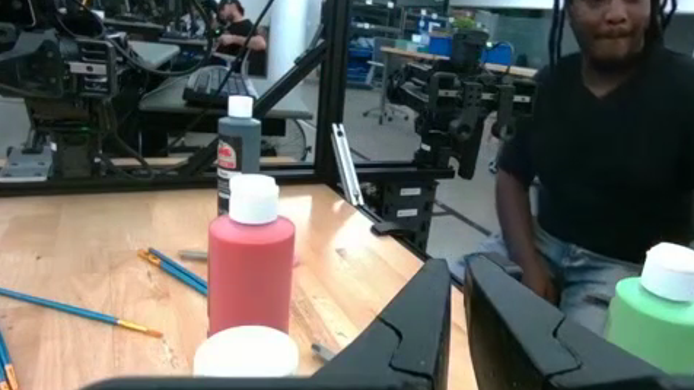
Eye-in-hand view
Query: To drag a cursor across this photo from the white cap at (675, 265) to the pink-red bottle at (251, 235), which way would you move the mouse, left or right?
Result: left
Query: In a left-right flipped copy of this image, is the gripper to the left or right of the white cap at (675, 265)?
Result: right
